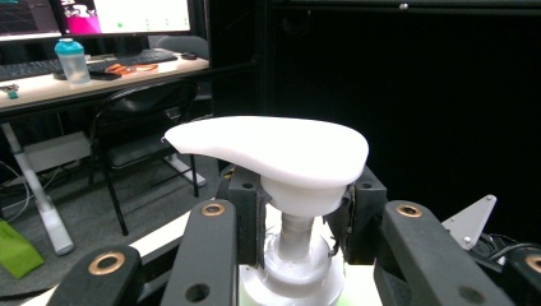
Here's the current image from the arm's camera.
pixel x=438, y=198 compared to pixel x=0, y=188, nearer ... pixel x=438, y=198
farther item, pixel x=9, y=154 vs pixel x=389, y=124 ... pixel x=9, y=154
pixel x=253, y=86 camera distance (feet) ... 4.9
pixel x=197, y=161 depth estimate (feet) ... 6.4
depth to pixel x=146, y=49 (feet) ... 5.3
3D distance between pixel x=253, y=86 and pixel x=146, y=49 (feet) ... 2.3
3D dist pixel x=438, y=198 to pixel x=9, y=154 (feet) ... 6.9
